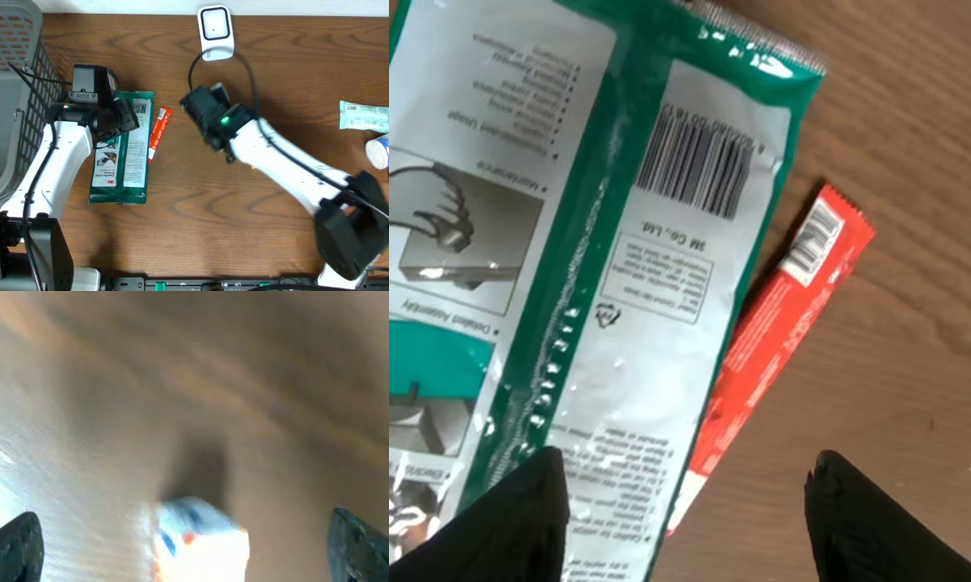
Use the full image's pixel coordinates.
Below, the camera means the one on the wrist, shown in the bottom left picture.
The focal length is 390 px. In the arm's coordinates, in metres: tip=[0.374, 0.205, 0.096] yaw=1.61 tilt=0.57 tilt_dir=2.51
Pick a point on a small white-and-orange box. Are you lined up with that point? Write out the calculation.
Small white-and-orange box: pixel (200, 556)
Spot straight below the gripper: (100, 474)
Error right in the image ≈ 0.032 m
Error up in the image ≈ -0.026 m
Image right, in the arm's axes = (cos(yaw), sin(yaw)) = (cos(1.61), sin(1.61)) = (-0.039, 0.999)
Image up, in the arm's axes = (-sin(yaw), cos(yaw)) = (-0.999, -0.039)
Move = error right × image right + error up × image up = 0.032 × (-0.039, 0.999) + (-0.026) × (-0.999, -0.039) = (0.025, 0.033) m
Goal = tip + move = (0.374, 0.205) + (0.025, 0.033) = (0.399, 0.238) m
Length of the move = √(0.025² + 0.033²) = 0.041 m
Lined up (within 0.02 m)? 0.041 ≥ 0.02, so no
